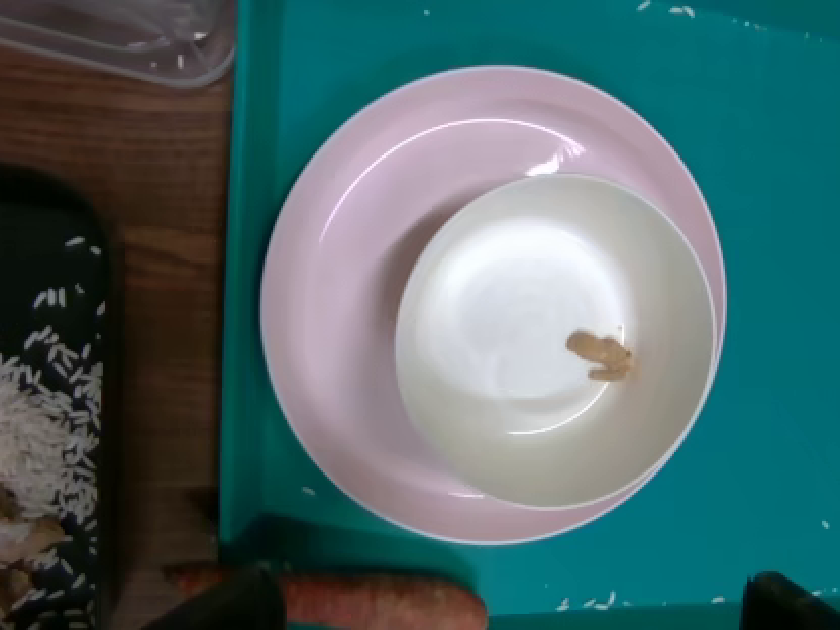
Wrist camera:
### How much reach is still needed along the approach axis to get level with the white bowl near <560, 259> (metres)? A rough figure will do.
0.19 metres

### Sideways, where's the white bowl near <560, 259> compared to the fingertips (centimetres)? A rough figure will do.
Right: 2 centimetres

